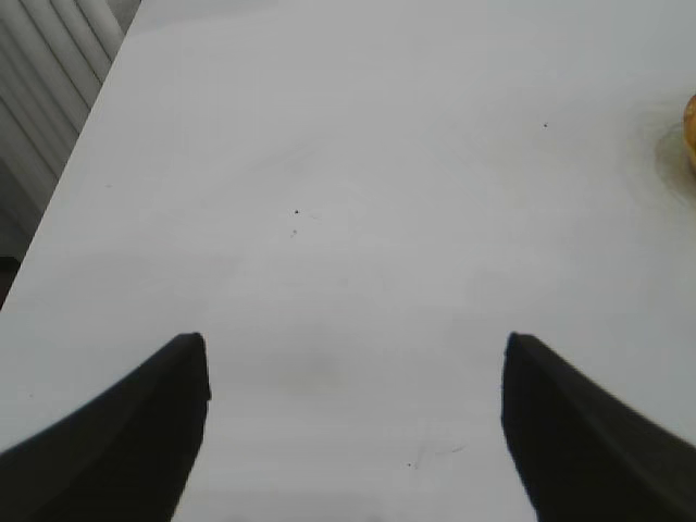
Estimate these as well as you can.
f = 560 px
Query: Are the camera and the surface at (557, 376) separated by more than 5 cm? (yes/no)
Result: Yes
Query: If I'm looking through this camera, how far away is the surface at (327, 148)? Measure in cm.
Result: 47.9 cm
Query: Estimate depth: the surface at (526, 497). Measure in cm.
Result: 31.7 cm
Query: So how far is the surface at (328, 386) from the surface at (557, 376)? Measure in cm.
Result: 27.2 cm
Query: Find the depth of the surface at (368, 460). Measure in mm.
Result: 332 mm
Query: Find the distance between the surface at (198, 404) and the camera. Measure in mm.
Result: 116 mm
